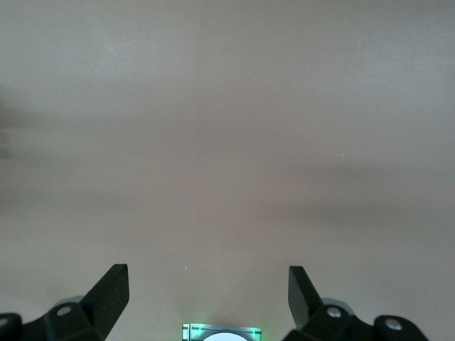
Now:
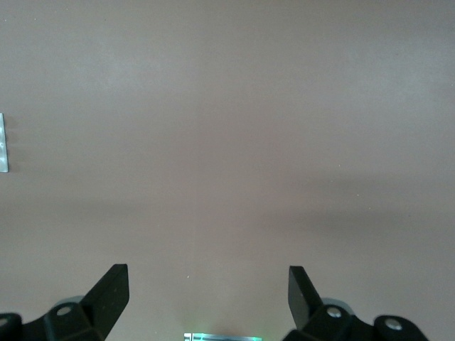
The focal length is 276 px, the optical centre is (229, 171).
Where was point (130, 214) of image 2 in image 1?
[126, 204]
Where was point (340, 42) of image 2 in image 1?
[347, 22]
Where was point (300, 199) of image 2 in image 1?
[302, 190]
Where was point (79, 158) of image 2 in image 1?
[72, 146]
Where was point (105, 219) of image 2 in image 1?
[100, 208]
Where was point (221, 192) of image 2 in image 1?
[220, 181]
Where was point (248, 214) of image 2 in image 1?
[248, 205]
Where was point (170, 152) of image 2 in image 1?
[167, 139]
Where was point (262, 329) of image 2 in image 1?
[262, 320]
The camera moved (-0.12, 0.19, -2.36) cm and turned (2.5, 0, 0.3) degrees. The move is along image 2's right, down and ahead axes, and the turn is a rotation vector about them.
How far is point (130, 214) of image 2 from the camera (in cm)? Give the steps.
Same point in image 1: (126, 204)
Lens distortion: small
Without the rotation = (126, 204) rotated by (-2.5, 0, -0.3) degrees = (126, 217)
Disparity in x = 126 − 130 = -4 px, too small to triangulate
Depth by eye ≈ 62.0 cm
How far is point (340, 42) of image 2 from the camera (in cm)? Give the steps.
Same point in image 1: (347, 22)
Lens distortion: small
Without the rotation = (347, 22) rotated by (-2.5, 0, -0.3) degrees = (344, 37)
Disparity in y = 37 − 42 = -5 px, too small to triangulate
Depth by eye ≈ 53.1 cm
